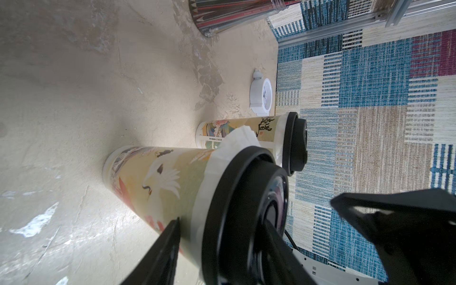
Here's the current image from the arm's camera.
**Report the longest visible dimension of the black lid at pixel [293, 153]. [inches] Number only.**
3.2

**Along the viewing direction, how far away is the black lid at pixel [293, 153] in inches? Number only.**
9.0

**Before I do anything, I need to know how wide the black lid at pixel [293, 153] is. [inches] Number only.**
1.2

